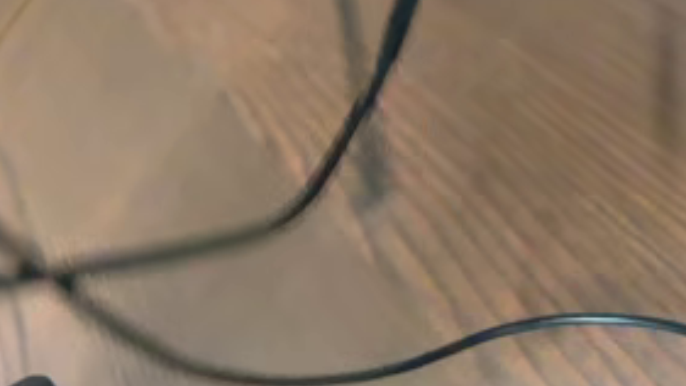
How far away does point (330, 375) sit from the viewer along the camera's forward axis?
16.77 inches

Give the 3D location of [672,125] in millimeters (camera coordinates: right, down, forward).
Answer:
(152, -31, 352)

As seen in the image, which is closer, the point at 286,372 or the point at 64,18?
the point at 286,372

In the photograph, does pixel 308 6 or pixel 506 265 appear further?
pixel 308 6

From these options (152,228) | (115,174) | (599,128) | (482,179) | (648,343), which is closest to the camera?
(648,343)

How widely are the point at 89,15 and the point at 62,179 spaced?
0.580ft

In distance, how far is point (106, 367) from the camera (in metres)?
0.55

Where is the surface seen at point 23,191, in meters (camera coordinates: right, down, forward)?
(-0.273, -0.002, 0.709)

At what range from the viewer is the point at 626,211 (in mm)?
353

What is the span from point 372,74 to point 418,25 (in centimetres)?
4.1

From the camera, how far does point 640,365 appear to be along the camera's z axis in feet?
1.07

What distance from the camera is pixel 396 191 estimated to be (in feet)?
1.46

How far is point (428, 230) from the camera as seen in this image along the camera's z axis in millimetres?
420

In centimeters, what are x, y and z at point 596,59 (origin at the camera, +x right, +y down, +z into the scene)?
(13.0, -6.8, 39.1)

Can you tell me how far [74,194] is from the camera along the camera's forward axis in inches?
25.81

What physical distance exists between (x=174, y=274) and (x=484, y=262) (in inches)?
9.22

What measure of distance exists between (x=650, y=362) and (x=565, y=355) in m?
0.04

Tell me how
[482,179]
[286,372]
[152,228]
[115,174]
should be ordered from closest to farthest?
1. [482,179]
2. [286,372]
3. [152,228]
4. [115,174]

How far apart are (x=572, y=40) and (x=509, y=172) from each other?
0.08 meters

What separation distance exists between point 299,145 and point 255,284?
0.300 feet

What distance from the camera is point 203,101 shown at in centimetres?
59.3

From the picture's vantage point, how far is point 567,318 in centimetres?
35.3

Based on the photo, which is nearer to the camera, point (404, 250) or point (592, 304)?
point (592, 304)
